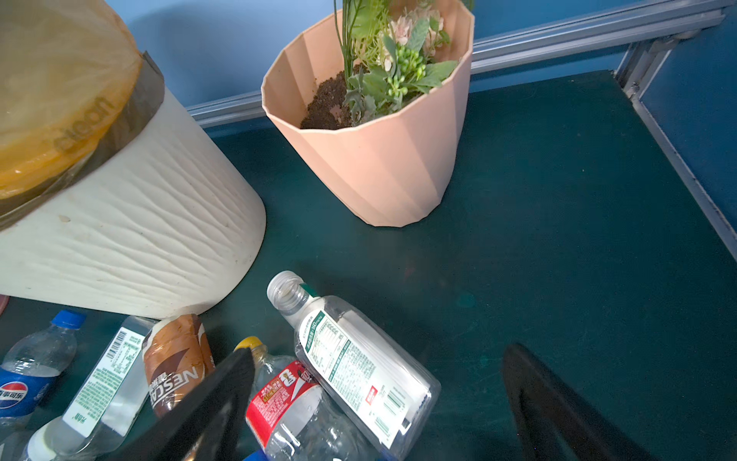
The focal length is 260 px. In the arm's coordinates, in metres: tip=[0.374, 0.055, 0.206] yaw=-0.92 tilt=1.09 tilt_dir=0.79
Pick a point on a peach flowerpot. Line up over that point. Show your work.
Peach flowerpot: at (385, 164)
Spot straight below the gripper: (410, 381)
Offset right in the image ~ 0.002 m
Offset up in the image ~ 0.140 m
Image right, in the arm's axes = (cos(yaw), sin(yaw)) = (cos(-0.92), sin(-0.92)) = (0.606, -0.796)
Image up, in the arm's axes = (-sin(yaw), cos(yaw)) = (0.796, 0.606)
Move = offset right * image right + offset up * image up = 0.002 * (0.606, -0.796) + 0.140 * (0.796, 0.606) = (0.113, 0.083) m
New position = tip + move = (0.374, 0.055) + (0.113, 0.083) = (0.487, 0.138) m
Length of the move = sqrt(0.113**2 + 0.083**2) = 0.140 m
Lined up before moving (within 0.02 m)? 0.140 >= 0.02, so no
